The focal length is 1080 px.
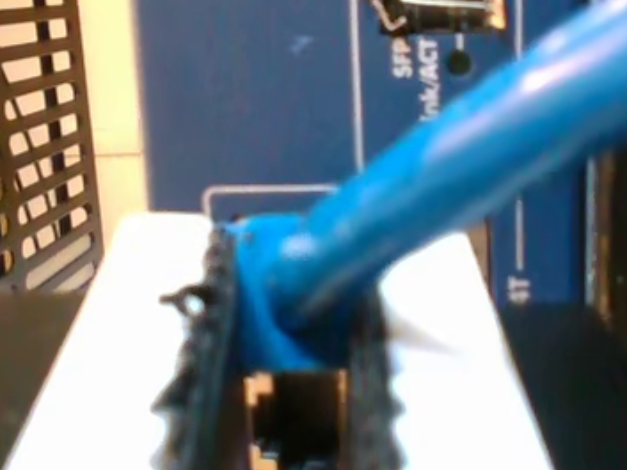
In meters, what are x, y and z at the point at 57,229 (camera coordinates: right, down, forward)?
(-0.117, -0.002, 0.496)

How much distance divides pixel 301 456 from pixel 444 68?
5.0 centimetres

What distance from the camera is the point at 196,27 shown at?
4.52 inches

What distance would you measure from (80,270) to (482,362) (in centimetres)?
45.4

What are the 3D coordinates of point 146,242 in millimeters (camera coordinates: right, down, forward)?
(-16, 1, 102)

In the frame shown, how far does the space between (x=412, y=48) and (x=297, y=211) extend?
21mm

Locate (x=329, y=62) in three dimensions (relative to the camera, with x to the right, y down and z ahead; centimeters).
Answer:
(0.2, -1.8, 11.4)

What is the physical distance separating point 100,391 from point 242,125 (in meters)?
0.046

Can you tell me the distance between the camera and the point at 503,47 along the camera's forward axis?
11.1cm

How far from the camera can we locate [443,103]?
0.113m

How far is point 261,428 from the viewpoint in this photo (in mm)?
128

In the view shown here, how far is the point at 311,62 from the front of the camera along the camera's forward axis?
114 mm

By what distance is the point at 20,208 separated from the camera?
457 millimetres

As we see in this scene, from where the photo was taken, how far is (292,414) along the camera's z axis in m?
0.128

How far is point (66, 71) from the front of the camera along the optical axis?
51.9 centimetres

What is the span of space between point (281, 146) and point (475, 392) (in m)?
0.046

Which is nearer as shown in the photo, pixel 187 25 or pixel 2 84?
pixel 187 25

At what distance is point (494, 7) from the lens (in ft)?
0.360

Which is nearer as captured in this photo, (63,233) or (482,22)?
(482,22)
